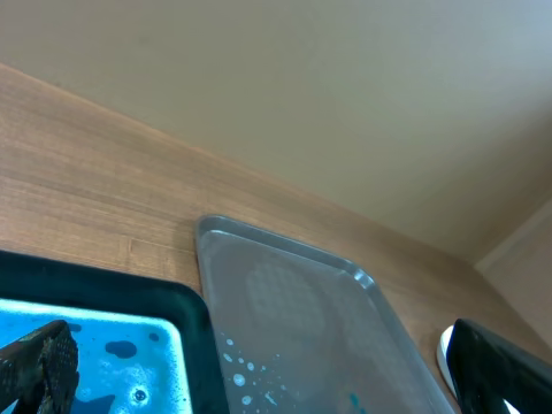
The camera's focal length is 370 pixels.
Operator: I need to know: is the spot at pixel 266,81 nearer the camera than the spot at pixel 528,197 is?
Robot: yes
Operator: I need to know: is the spot at pixel 232,140 nearer the camera than the spot at pixel 477,340 is?
Robot: no
Operator: I need to know: is the spot at pixel 7,17 nearer the camera than the spot at pixel 209,346 is?
Robot: no
Operator: What is the direct line distance between the spot at pixel 209,346 and the spot at pixel 7,17, in m? Digits only.
Robot: 0.485
Operator: In this picture, how far from the camera is the spot at pixel 521,262, in m? Digits only.
Robot: 0.945
